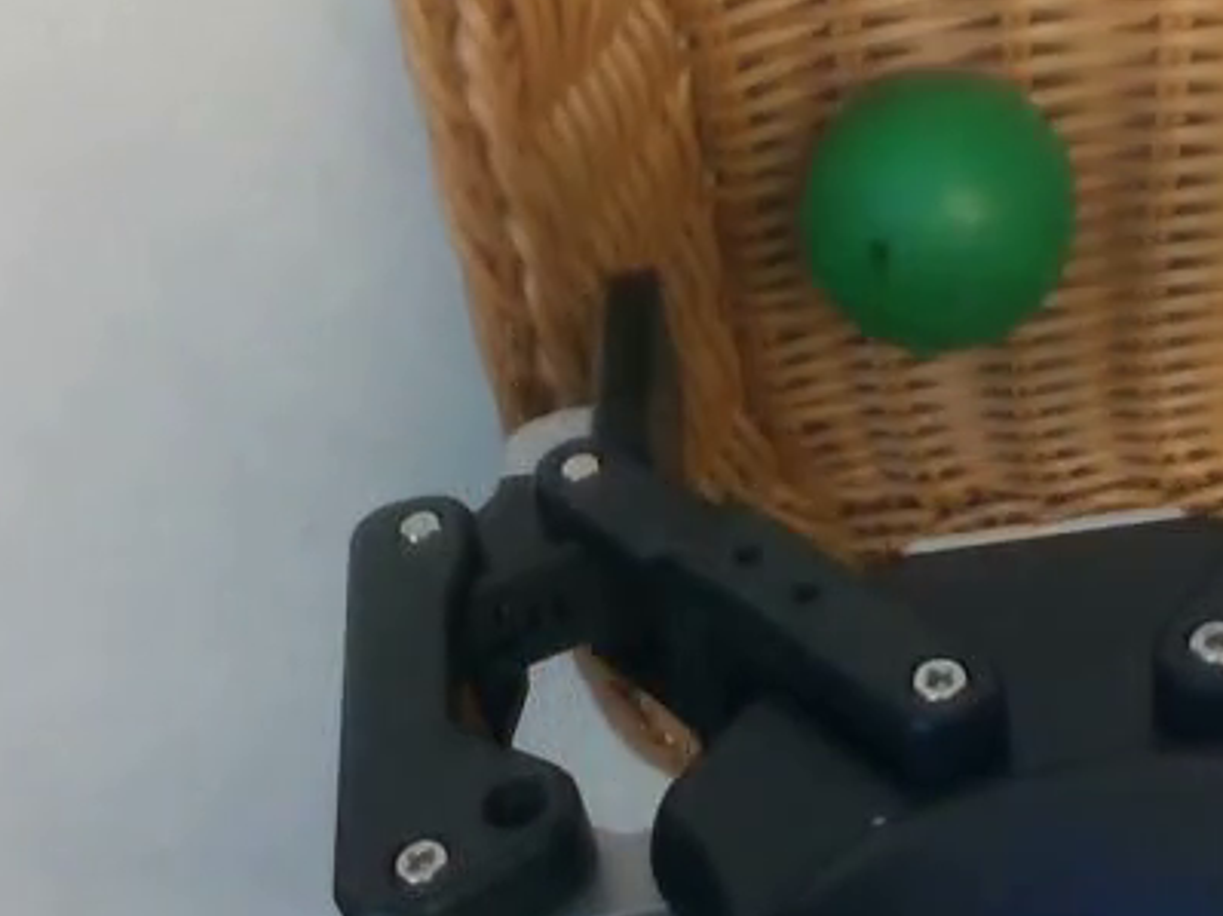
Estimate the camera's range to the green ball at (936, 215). 28.2 cm
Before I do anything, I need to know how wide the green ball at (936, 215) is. 4.2 cm
